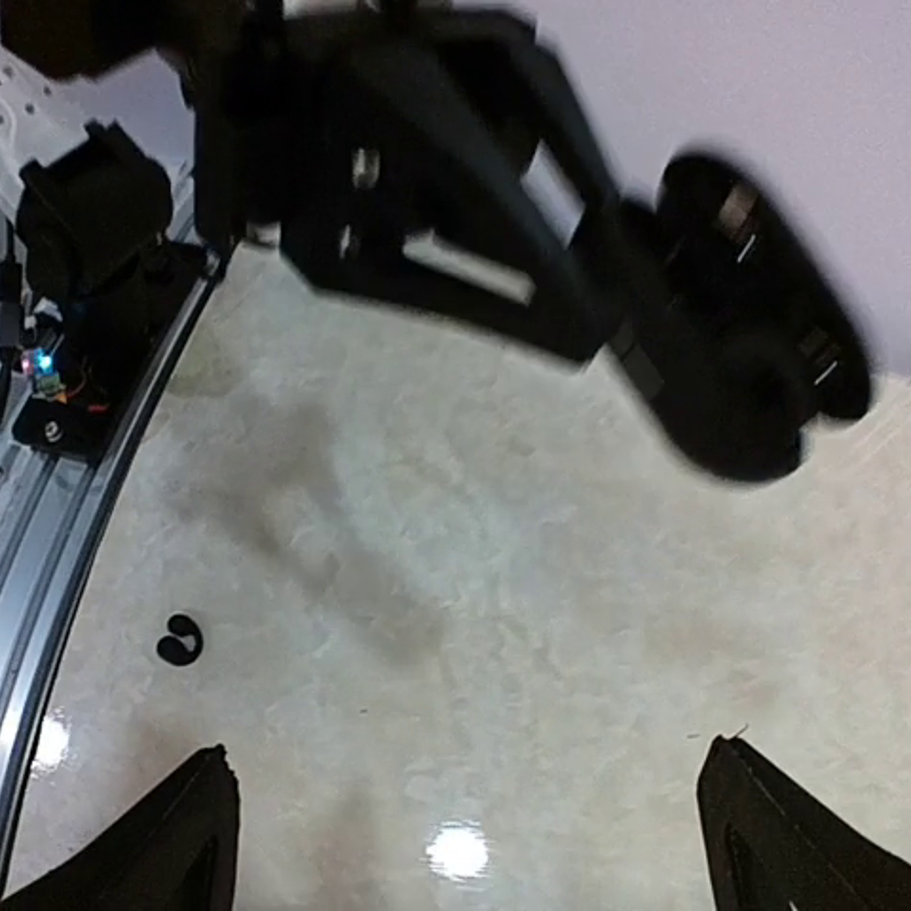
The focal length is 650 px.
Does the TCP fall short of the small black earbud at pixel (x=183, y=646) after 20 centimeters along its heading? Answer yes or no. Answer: No.
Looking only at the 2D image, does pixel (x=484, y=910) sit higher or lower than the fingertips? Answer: Pixel (x=484, y=910) is lower in the 2D image.
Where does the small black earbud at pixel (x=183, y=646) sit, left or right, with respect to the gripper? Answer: To line up with the small black earbud at pixel (x=183, y=646), the gripper must shift left.
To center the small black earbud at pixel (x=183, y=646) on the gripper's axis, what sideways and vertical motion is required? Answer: To center the small black earbud at pixel (x=183, y=646) on the tool axis, the gripper moves 14.4 centimeters to the left and 13.1 centimeters down.
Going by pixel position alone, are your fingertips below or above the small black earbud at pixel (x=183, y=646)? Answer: In the shot, the fingertips are below the small black earbud at pixel (x=183, y=646).
